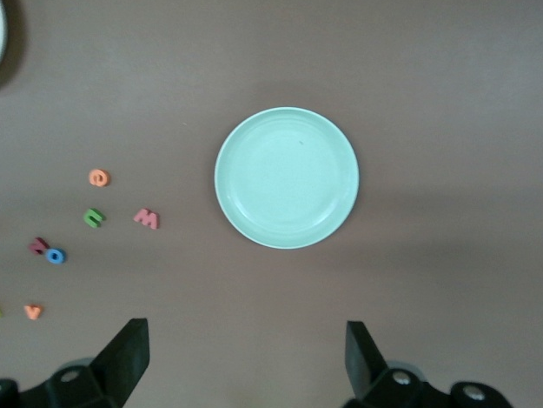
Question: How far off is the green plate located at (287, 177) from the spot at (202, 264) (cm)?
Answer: ~19.2 centimeters.

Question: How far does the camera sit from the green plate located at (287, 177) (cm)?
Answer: ~48.5 centimeters.

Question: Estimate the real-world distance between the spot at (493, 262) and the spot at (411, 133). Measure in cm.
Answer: ~23.7 centimeters.

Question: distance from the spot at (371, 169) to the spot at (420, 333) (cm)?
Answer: ~28.1 centimeters.

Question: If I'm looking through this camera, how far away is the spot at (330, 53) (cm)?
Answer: ~45.0 centimeters.

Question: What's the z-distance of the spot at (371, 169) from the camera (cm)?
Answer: ~48.1 centimeters.

